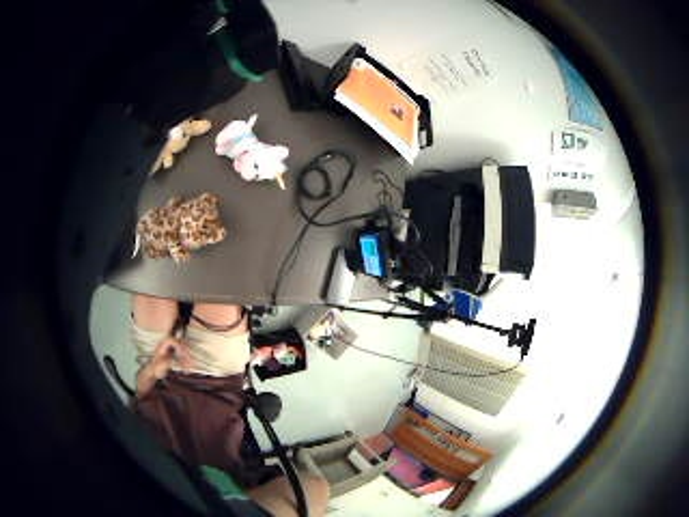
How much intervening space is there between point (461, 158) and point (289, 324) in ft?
4.933

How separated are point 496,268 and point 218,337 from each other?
995 mm

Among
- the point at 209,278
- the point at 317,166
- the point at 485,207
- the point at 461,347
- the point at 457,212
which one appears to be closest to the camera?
the point at 209,278

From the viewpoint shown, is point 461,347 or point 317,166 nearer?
point 317,166

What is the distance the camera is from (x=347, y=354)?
1394 mm

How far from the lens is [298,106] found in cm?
30.6

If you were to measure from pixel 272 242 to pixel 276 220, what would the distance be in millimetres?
47

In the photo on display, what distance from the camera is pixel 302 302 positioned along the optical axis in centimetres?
38.0

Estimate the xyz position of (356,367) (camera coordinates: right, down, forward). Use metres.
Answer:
(0.069, 1.244, 1.473)

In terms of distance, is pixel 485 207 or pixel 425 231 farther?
pixel 425 231

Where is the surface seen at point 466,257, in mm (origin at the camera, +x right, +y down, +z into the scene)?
(617, 43, 746)

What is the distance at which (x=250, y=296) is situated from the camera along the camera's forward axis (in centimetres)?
30.6

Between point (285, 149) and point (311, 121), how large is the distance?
6.36 inches

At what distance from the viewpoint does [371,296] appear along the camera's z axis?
1.695 ft

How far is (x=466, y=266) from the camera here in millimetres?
739

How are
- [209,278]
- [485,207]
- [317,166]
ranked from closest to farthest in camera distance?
[209,278] < [317,166] < [485,207]

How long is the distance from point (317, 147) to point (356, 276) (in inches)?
14.44

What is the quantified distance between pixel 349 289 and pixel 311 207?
0.236 meters

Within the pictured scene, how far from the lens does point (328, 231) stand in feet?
1.328

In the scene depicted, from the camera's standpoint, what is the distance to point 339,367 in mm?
1353

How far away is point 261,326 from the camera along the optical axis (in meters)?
0.967

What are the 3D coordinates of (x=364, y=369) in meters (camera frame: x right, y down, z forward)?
(0.169, 1.339, 1.543)

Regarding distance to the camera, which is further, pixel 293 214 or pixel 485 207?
pixel 485 207
